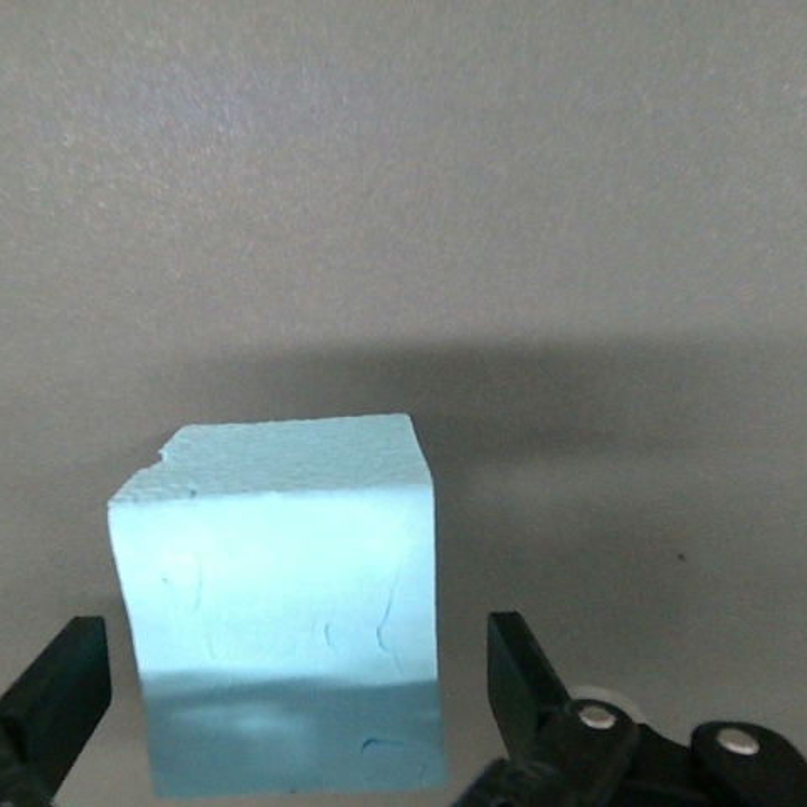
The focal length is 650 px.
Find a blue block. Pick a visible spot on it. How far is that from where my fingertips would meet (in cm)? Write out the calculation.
Where the fingertips would meet: at (300, 657), depth: about 16.4 cm
Blue block: at (274, 542), depth: about 11.0 cm
Forward = object depth - fingertip depth = 11.0 - 16.4 = -5.4 cm
Right of the fingertips: about -0.1 cm
Down from the fingertips: about -4.0 cm
Distance = sqrt(forward^2 + right^2 + down^2) = sqrt((-5.4)^2 + (-0.1)^2 + (-4.0)^2) = 6.7 cm
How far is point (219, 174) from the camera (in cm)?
15.2
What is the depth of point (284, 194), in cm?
15.3
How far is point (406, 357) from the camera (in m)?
0.159
